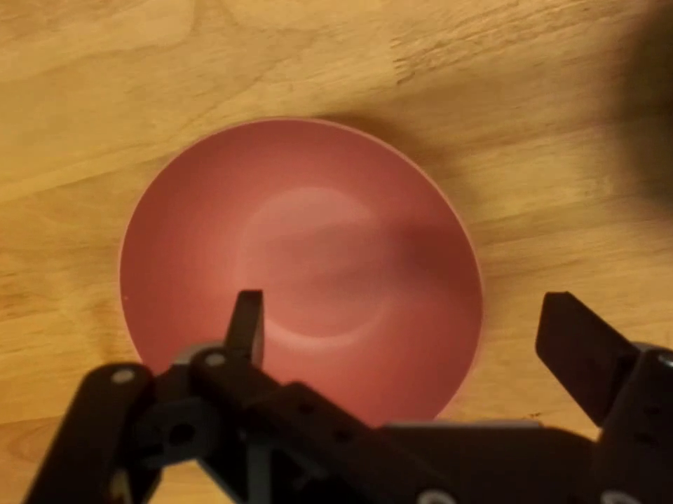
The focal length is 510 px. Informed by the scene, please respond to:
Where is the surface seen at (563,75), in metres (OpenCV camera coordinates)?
(0.109, -0.086, 0.256)

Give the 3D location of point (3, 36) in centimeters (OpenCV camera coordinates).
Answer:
(-19.0, -12.3, 28.3)

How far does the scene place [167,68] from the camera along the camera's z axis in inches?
10.92

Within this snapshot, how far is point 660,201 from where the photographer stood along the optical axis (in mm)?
267

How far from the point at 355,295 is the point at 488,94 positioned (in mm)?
129

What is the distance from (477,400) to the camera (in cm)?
31.2

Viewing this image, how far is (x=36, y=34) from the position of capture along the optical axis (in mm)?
280

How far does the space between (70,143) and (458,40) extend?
0.737 ft

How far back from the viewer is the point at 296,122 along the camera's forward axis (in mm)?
243

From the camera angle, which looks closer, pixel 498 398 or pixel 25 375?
pixel 498 398

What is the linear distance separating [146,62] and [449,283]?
0.665 feet

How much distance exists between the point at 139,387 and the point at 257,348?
0.125ft

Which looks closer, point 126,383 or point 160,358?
point 126,383

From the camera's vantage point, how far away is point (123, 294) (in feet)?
0.835

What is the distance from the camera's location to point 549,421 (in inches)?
12.19

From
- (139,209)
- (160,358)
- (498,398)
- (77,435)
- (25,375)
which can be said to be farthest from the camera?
(25,375)

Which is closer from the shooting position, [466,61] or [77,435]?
[77,435]

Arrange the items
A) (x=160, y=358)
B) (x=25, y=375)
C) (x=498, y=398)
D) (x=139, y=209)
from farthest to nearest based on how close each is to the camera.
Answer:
(x=25, y=375) > (x=498, y=398) > (x=160, y=358) > (x=139, y=209)

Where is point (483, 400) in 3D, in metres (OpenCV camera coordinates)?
(0.087, 0.089, 0.311)

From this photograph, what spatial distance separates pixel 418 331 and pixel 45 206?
0.240 metres

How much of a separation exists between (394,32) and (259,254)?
0.462 feet

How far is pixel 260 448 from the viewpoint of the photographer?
94mm

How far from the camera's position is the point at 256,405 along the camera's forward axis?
0.091m
